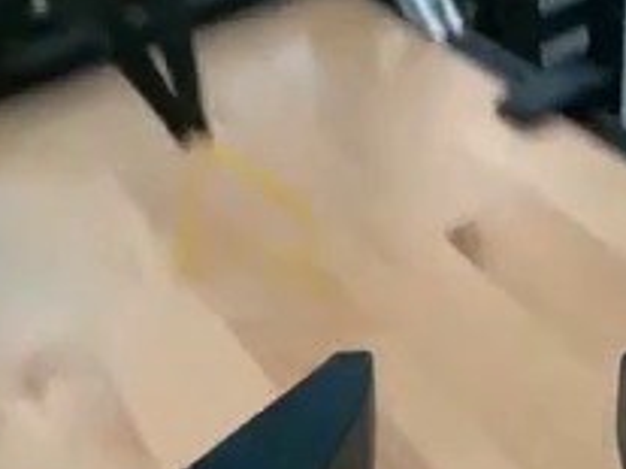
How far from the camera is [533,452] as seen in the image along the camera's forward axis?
30.9 cm

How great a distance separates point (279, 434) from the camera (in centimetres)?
8.3

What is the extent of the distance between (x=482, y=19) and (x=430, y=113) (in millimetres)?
214

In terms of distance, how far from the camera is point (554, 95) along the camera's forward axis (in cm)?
45.5

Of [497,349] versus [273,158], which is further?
[273,158]

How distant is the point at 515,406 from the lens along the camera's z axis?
325 mm

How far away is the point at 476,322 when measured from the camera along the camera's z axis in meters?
0.359

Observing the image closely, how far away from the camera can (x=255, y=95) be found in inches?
20.41

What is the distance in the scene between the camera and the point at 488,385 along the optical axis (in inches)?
13.17

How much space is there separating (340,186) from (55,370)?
14.5 centimetres

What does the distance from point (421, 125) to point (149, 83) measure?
0.190 m

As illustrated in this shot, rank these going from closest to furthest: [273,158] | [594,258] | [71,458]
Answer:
[71,458] < [594,258] < [273,158]

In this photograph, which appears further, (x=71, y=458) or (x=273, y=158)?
(x=273, y=158)

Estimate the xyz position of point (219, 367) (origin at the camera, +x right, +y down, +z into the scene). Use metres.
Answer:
(-0.033, 0.049, 0.366)

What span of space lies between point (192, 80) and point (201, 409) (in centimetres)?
11.7

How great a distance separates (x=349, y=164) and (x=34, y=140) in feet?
0.565

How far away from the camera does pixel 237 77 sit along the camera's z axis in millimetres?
536

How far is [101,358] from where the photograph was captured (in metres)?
0.382

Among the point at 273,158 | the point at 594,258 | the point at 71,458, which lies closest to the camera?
the point at 71,458

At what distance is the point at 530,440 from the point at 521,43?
427 mm

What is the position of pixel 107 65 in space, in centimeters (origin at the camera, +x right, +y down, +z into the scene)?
(-11.4, -9.6, 57.0)

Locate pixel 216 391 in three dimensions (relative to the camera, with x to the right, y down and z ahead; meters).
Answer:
(-0.034, 0.056, 0.357)
